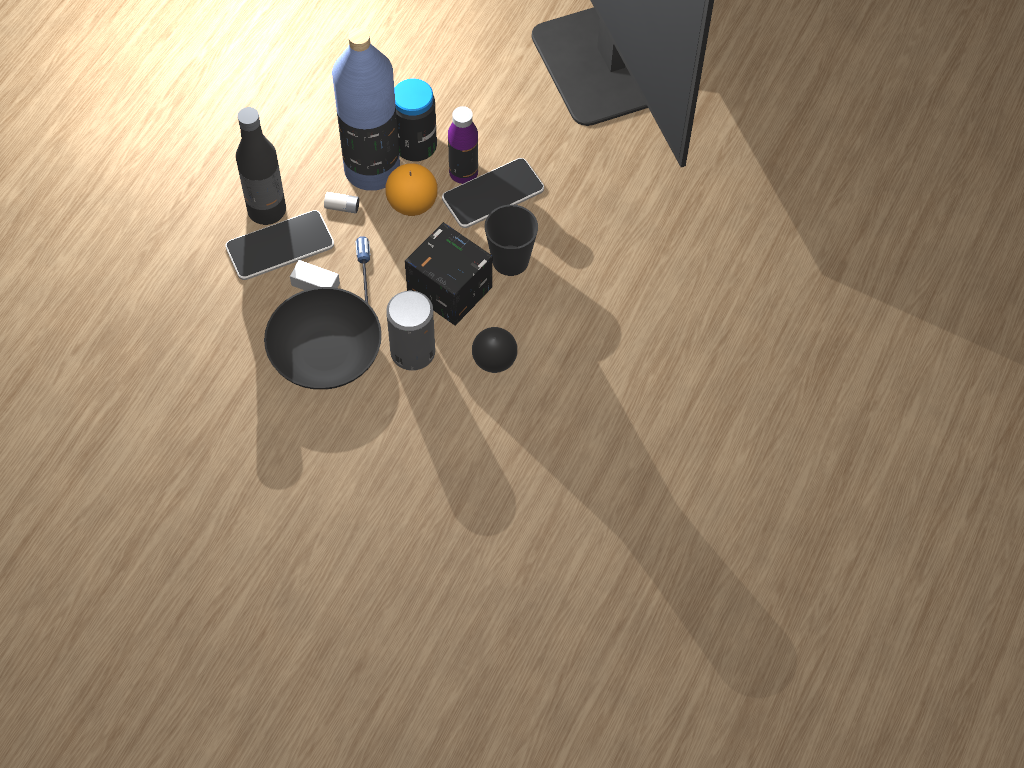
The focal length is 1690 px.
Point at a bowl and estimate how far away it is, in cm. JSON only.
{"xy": [323, 338], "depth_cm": 249.0}
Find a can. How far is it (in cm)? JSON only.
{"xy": [411, 330], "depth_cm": 236.6}
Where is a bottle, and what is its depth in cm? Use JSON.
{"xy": [259, 171], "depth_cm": 247.1}
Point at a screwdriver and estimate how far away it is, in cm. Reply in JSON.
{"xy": [363, 258], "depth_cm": 254.3}
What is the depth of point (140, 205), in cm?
260.5
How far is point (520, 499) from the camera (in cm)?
237.2
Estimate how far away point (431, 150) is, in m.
2.64
